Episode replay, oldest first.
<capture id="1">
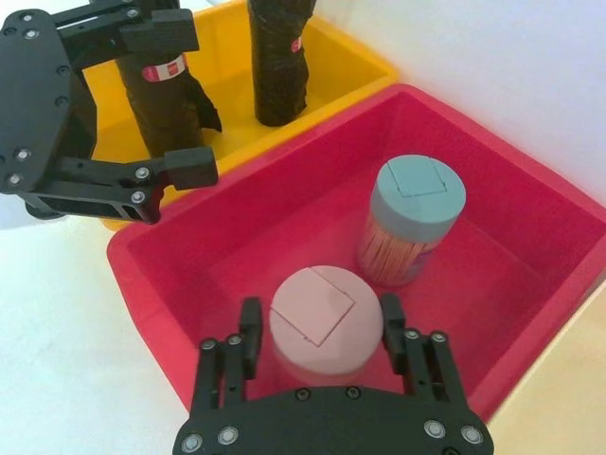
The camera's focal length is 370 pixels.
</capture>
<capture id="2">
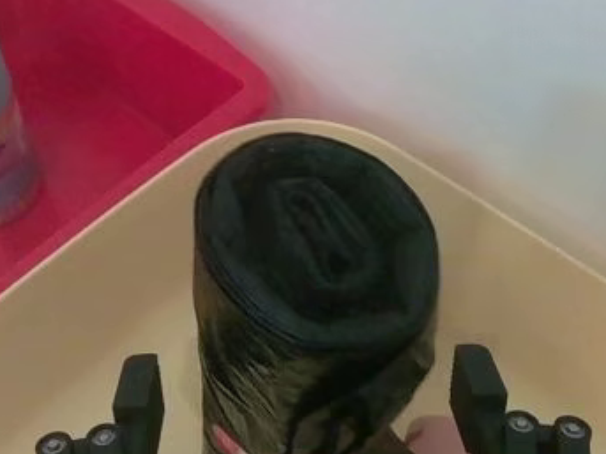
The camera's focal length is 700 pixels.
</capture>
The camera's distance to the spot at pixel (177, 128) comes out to 311 mm.
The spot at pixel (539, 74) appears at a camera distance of 213 mm.
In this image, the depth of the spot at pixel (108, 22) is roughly 294 mm.
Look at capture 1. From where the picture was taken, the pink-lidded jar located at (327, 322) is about 142 mm away.
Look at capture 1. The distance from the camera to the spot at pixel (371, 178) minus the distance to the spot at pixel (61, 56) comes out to 159 mm.
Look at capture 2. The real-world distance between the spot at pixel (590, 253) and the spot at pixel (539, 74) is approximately 68 mm.
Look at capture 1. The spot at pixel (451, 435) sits 89 mm from the camera.
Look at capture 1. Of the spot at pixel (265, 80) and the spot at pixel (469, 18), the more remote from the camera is the spot at pixel (265, 80).
